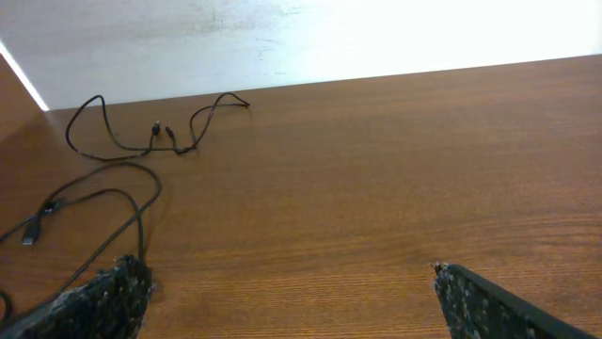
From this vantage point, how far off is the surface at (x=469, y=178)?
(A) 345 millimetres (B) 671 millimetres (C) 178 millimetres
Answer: (A) 345 millimetres
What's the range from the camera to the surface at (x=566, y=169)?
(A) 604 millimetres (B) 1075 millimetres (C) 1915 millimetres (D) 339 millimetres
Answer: (D) 339 millimetres
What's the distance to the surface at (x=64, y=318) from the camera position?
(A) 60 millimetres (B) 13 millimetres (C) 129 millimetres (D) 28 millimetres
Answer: (A) 60 millimetres
